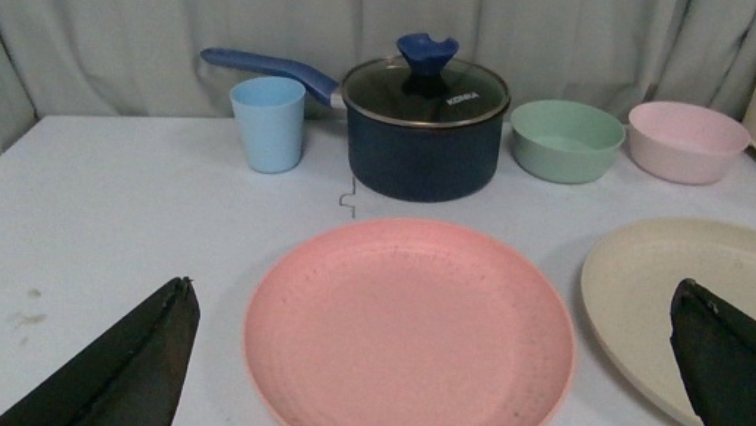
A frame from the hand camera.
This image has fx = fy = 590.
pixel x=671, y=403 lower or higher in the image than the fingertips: lower
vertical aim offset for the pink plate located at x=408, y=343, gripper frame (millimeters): down 259
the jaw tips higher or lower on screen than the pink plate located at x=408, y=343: higher
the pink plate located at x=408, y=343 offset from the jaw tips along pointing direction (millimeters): 225
